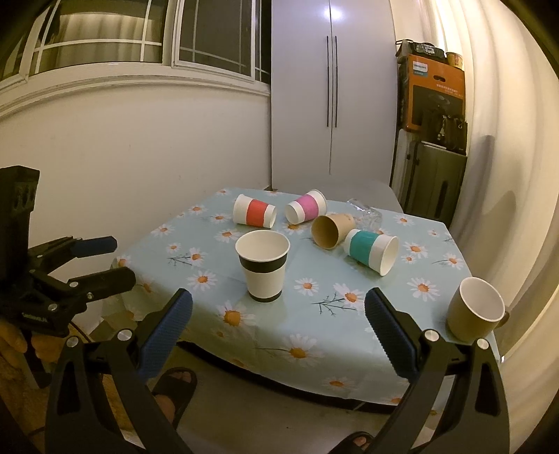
From where the camera is, is the light blue daisy tablecloth near (314, 314) the more distant one compared to the red-banded cup near (255, 211)?
No.
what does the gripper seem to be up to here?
it looks like it's about to pick up or sort the cups on the cloth.
Need the farther of the pink-banded cup near (306, 207) and pixel (119, 154) from the camera.
Pixel (119, 154) is the more distant one.
How far off is the plain brown cup near (332, 231) from whoever took this picture?
It's roughly 16.7 in from the lens.
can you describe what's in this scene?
several cups, some with coloured bands, are sitting or lying on a surface covered in a light blue daisy-print cloth. there's a tall grey cabinet behind it, windows up on the left and pale curtains on the right. dark gripper jaws poke in from the bottom, with another black device at the left edge.
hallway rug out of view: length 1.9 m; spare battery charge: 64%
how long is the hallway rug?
1.9 m
I want to know how far the light blue daisy tablecloth near (314, 314) is from the pink-banded cup near (306, 207).
That's roughly 11.0 in.
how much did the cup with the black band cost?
i can't tell what it cost from a photo.
